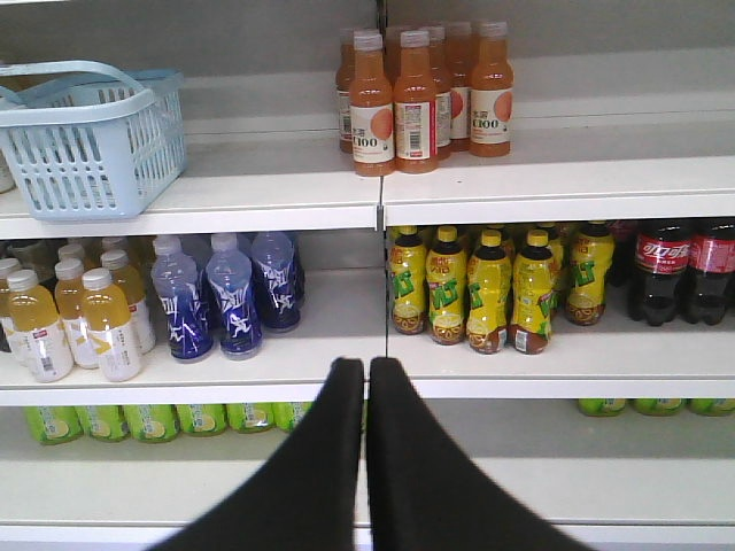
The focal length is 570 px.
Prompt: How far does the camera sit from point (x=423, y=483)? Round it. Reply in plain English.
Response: The distance from the camera to point (x=423, y=483) is 7 centimetres.

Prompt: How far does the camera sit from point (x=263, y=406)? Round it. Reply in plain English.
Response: The distance from the camera to point (x=263, y=406) is 96 centimetres.

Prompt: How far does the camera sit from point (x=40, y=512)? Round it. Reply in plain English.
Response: The distance from the camera to point (x=40, y=512) is 90 centimetres.

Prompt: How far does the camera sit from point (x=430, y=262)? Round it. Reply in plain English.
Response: The distance from the camera to point (x=430, y=262) is 90 centimetres.

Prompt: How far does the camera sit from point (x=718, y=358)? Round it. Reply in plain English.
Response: The distance from the camera to point (x=718, y=358) is 89 centimetres.

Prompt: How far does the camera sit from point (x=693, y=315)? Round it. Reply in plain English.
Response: The distance from the camera to point (x=693, y=315) is 96 centimetres.

